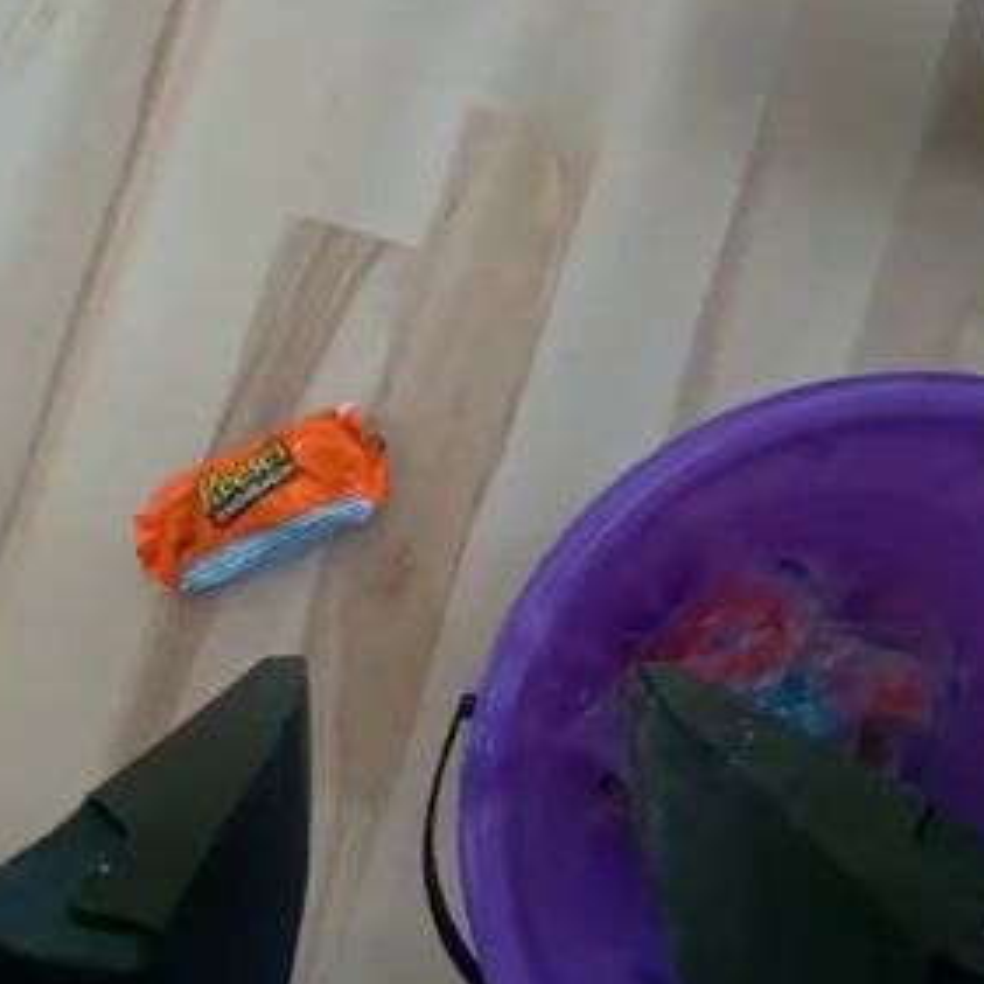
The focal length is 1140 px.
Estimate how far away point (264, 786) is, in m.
0.078
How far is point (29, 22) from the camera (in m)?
0.371
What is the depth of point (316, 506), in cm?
33.5
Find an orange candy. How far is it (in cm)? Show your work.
Pixel: (278, 495)
Edges: (142, 555), (382, 450)
Size in pixels = sqrt((382 - 142)**2 + (555 - 450)**2) = 262 px
Physical size ~ 7.9 cm
Depth = focal length * physical size / size in pixels = 1140 * 7.9 / 262 = 34.4 cm
